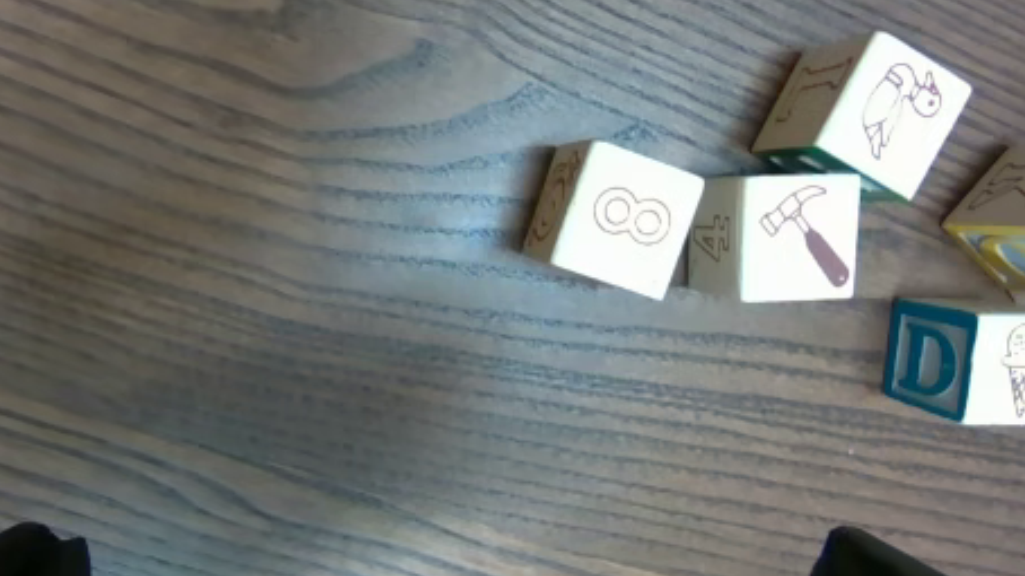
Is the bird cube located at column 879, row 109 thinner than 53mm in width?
Yep
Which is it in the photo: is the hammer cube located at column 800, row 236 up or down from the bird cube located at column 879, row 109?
Down
